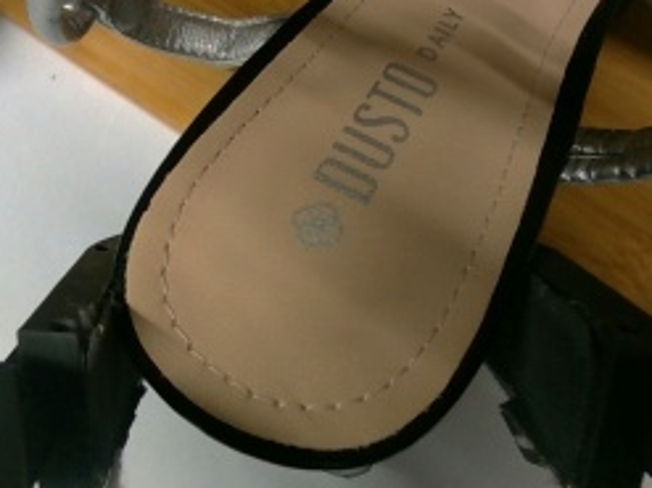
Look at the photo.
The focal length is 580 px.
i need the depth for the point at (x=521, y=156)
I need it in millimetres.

Approximately 92 mm.

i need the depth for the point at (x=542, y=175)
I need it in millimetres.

Approximately 91 mm.

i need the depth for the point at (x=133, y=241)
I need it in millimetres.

Approximately 79 mm.

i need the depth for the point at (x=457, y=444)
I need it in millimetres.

Approximately 135 mm.

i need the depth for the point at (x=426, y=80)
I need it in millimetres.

Approximately 96 mm.

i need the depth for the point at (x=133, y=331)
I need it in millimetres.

Approximately 75 mm.

